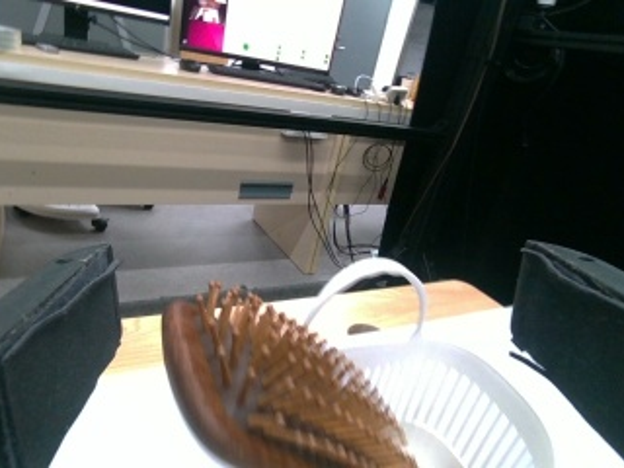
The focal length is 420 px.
Is the spot at (x=178, y=275) more than 200 cm from where the picture was taken? Answer: no
Which is nearer in depth, the spot at (x=509, y=385) or the spot at (x=550, y=252)? Answer: The spot at (x=550, y=252) sits closer.
From this vantage point, how far off is the spot at (x=494, y=77) in cm? Answer: Maybe 133 cm.
What's the distance between the spot at (x=509, y=385) and the spot at (x=178, y=275) in cm? Answer: About 145 cm.
Could you estimate how far the spot at (x=121, y=289) is from the camera in cm? Answer: Maybe 142 cm.
Is distance camera to the spot at (x=404, y=137) smaller than 200 cm? Answer: yes
